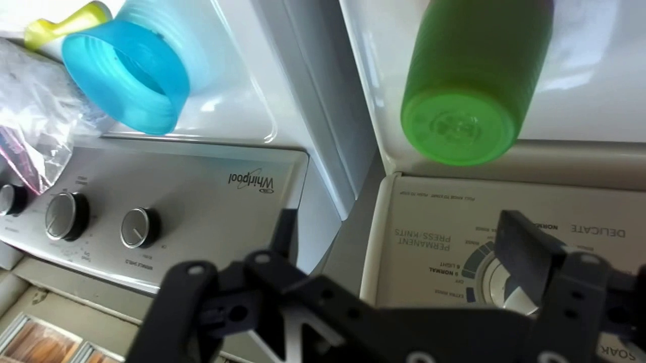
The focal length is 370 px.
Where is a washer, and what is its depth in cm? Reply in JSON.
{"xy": [595, 116], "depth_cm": 26.5}
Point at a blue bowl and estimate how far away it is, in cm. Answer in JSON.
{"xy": [125, 75], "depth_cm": 41.2}
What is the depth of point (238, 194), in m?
0.419
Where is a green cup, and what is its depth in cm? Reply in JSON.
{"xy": [472, 83], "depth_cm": 16.6}
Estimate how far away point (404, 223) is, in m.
0.333
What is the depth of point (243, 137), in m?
0.435
